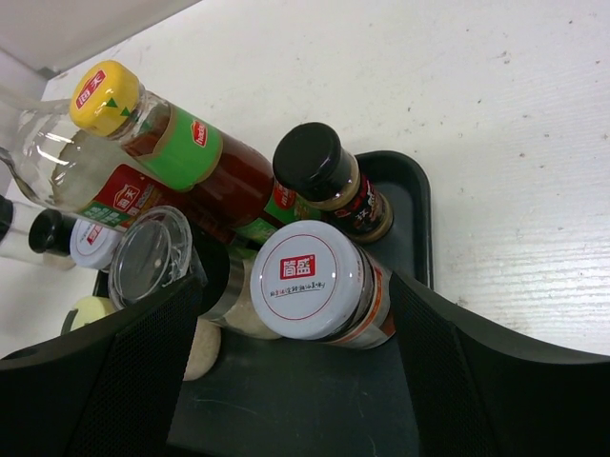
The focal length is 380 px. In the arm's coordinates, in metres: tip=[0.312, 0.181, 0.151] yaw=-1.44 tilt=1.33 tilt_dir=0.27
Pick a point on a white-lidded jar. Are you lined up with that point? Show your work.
White-lidded jar: at (318, 289)
Spot straight below the gripper: (334, 299)
Error right in the picture ≈ -0.007 m
Error up in the picture ≈ 0.006 m
Picture right, in the arm's axes = (cos(yaw), sin(yaw)) = (cos(-1.44), sin(-1.44)) = (0.130, -0.991)
Picture up, in the arm's axes = (-sin(yaw), cos(yaw)) = (0.991, 0.130)
Move = error right · picture right + error up · picture up = -0.007 · (0.130, -0.991) + 0.006 · (0.991, 0.130) = (0.005, 0.008) m
New position = tip + move = (0.312, 0.181) + (0.005, 0.008) = (0.317, 0.189) m
Distance to move = √(0.005² + 0.008²) = 0.009 m
Lined up (within 0.02 m)? 0.009 < 0.02, so yes
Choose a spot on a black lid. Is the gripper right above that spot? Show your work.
Black lid: at (312, 166)
Spot straight below the gripper: (334, 299)
Error right in the picture ≈ -0.003 m
Error up in the picture ≈ 0.070 m
Picture right, in the arm's axes = (cos(yaw), sin(yaw)) = (cos(-1.44), sin(-1.44)) = (0.130, -0.991)
Picture up, in the arm's axes = (-sin(yaw), cos(yaw)) = (0.991, 0.130)
Move = error right · picture right + error up · picture up = -0.003 · (0.130, -0.991) + 0.070 · (0.991, 0.130) = (0.069, 0.012) m
New position = tip + move = (0.312, 0.181) + (0.069, 0.012) = (0.381, 0.193) m
Distance to move = √(0.069² + 0.012²) = 0.070 m
Lined up (within 0.02 m)? 0.070 ≥ 0.02, so no
